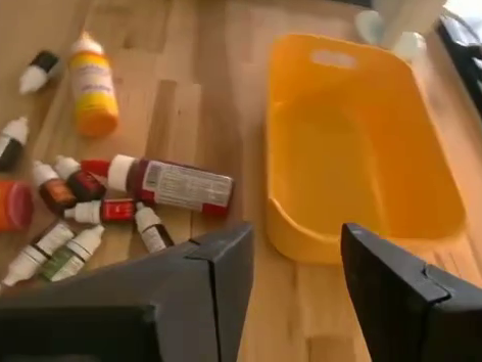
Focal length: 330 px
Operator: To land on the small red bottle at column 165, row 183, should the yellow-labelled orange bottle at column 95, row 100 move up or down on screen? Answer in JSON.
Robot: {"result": "down"}
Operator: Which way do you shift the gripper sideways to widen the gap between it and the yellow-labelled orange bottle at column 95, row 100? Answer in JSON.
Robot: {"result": "right"}
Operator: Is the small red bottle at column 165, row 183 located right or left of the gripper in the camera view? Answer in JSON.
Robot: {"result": "left"}
